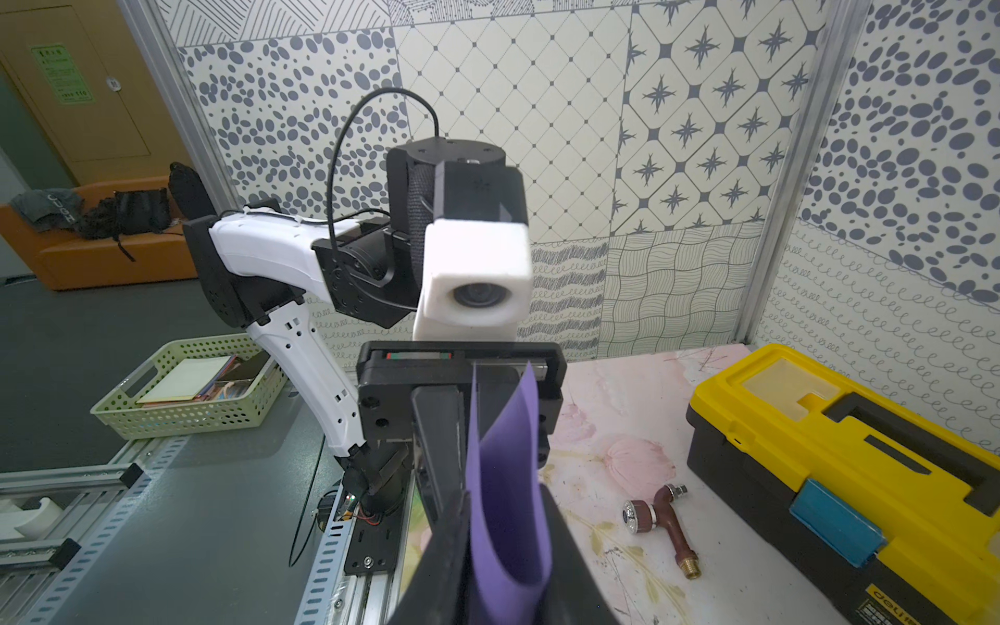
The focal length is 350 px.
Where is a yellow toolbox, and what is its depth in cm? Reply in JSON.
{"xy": [855, 485], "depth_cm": 35.2}
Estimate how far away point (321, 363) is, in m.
0.457
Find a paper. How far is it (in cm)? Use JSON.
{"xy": [196, 372], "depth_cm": 78.8}
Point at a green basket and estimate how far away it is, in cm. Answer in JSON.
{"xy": [137, 422], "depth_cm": 67.5}
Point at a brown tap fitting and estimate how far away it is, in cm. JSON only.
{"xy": [640, 517], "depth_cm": 48.1}
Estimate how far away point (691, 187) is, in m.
0.663
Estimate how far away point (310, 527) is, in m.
0.536
